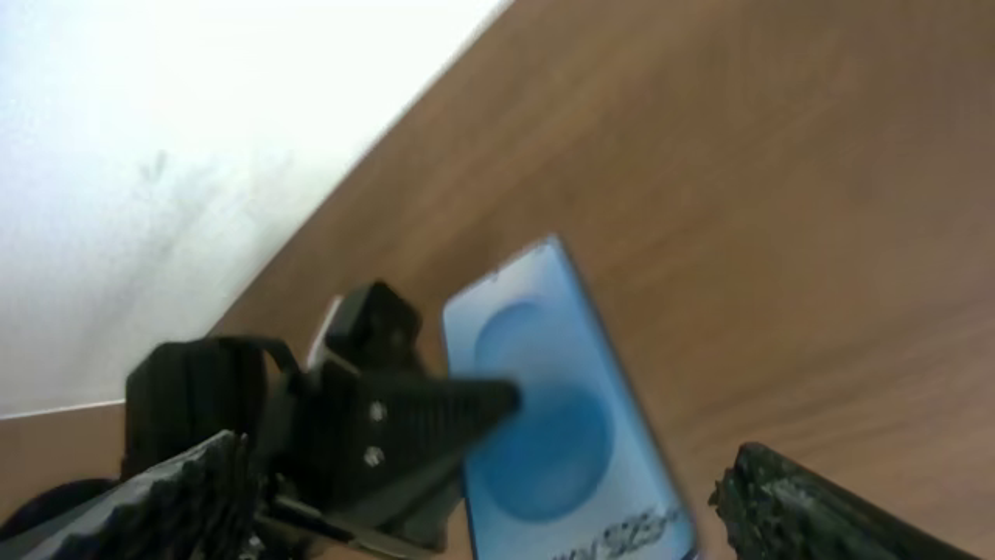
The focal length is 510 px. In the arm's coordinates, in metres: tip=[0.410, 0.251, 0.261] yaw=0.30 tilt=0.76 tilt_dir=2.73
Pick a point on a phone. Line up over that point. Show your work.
Phone: pixel (571, 490)
Where the gripper would land: (749, 350)
Gap right in the picture ≈ -0.019 m
Gap up in the picture ≈ -0.030 m
Picture right, in the arm's axes = (cos(yaw), sin(yaw)) = (cos(0.30), sin(0.30)) = (0.955, 0.296)
Picture up, in the arm's axes = (-sin(yaw), cos(yaw)) = (-0.296, 0.955)
Move = gap right · picture right + gap up · picture up = -0.019 · (0.955, 0.296) + (-0.030) · (-0.296, 0.955) = (-0.009, -0.034) m
Goal = tip + move = (0.410, 0.251) + (-0.009, -0.034) = (0.401, 0.217) m
Length of the move = √((-0.009)² + (-0.034)²) = 0.035 m
Already lined up (within 0.02 m)? 0.035 ≥ 0.02, so no
